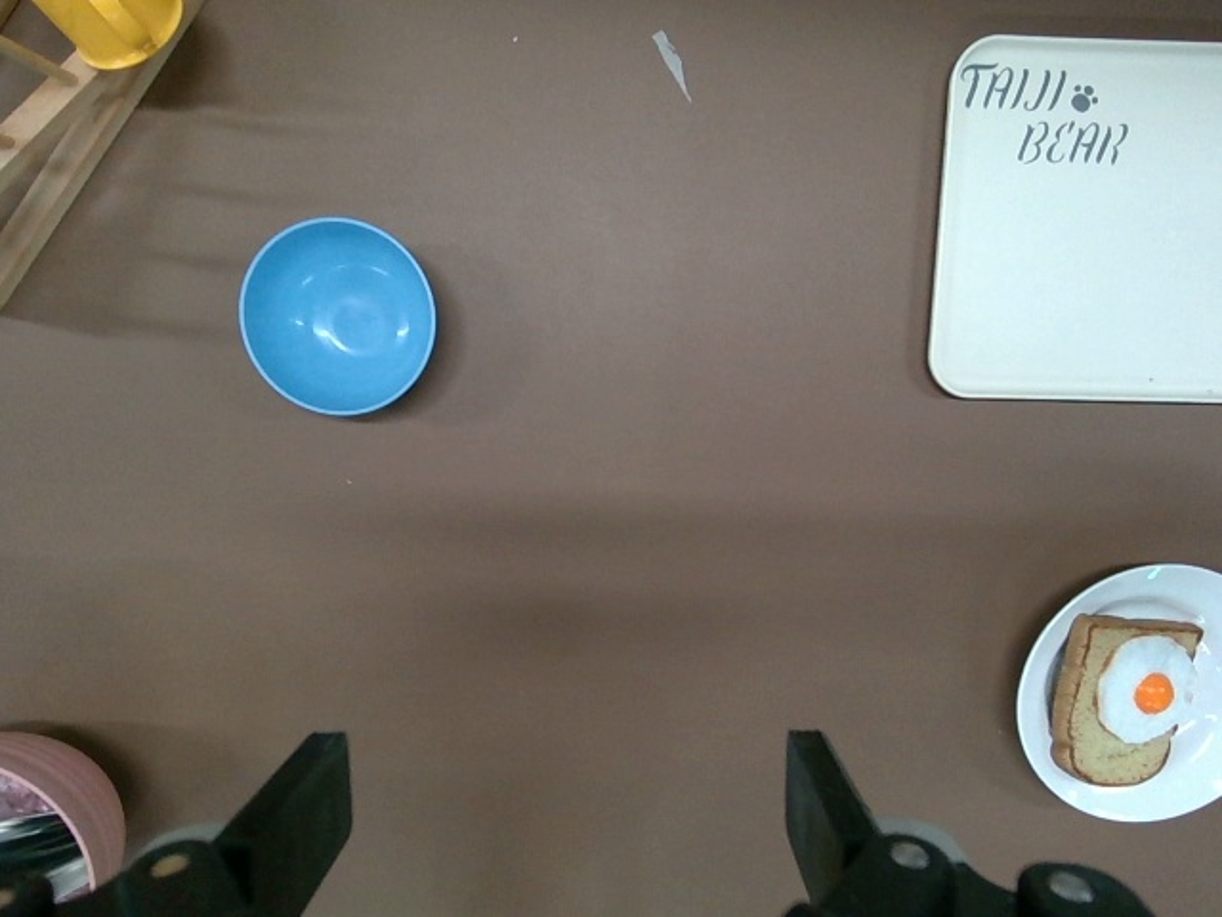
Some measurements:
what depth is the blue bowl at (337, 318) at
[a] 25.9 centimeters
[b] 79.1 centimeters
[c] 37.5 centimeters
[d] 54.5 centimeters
d
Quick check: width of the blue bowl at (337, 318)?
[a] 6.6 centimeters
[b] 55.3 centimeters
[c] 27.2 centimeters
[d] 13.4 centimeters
d
